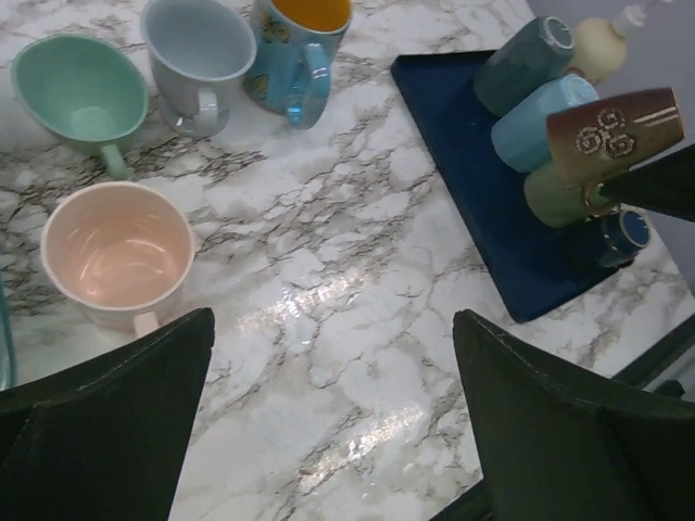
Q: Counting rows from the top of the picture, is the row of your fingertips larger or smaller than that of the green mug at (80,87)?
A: larger
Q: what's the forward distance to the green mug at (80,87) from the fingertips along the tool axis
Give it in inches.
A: 10.3 in
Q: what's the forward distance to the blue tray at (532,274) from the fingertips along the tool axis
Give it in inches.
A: 9.6 in
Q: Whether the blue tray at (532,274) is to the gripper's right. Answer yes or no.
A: yes
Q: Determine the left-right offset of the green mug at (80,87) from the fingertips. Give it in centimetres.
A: left: 22.1 cm
